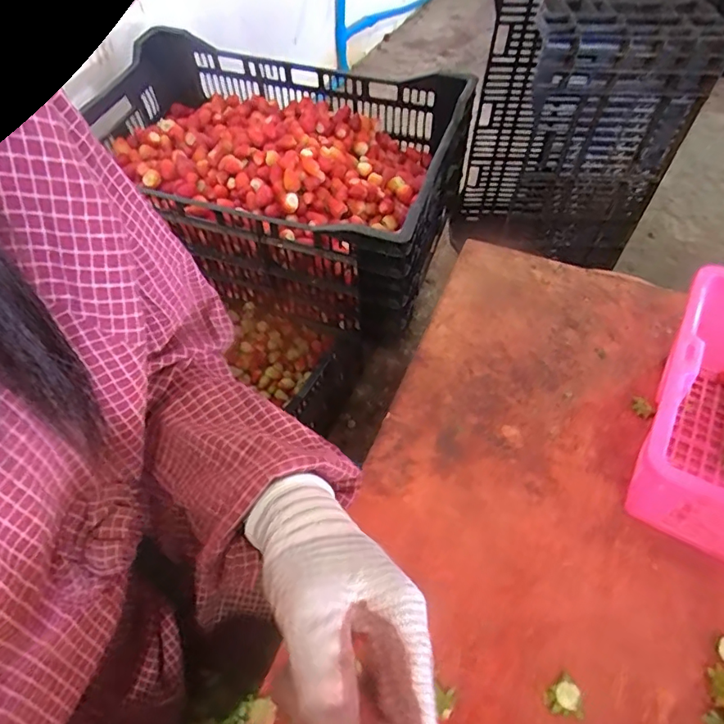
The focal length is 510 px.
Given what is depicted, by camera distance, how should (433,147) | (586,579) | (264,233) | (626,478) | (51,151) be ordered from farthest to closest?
(433,147) > (264,233) > (626,478) > (586,579) > (51,151)

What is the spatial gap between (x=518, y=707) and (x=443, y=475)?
15.4 centimetres

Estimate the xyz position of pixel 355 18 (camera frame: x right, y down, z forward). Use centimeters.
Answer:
(-2.7, -148.5, 219.8)

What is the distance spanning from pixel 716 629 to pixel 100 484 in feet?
1.277

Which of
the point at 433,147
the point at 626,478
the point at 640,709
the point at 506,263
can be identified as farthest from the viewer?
the point at 433,147

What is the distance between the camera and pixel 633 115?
688 millimetres

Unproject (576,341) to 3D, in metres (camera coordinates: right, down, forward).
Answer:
(0.199, -0.019, 0.471)

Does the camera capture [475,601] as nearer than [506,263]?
Yes

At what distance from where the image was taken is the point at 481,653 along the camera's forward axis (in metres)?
0.325

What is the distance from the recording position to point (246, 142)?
774 millimetres

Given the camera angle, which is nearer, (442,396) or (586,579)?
(586,579)

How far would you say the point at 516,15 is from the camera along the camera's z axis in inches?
37.53

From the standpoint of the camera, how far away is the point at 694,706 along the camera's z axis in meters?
0.302

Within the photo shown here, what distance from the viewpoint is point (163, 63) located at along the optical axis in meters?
0.926

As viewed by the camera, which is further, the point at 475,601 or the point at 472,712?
the point at 475,601

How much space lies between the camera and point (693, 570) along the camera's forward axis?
0.352 metres

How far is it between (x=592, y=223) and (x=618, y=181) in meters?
0.080

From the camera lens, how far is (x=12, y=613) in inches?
8.87

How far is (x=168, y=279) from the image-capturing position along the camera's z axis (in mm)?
319

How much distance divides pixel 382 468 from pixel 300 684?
0.696 feet

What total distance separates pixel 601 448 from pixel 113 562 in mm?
357

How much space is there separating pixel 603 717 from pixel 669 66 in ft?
2.386

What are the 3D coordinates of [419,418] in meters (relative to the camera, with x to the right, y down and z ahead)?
(0.048, 0.047, 0.425)
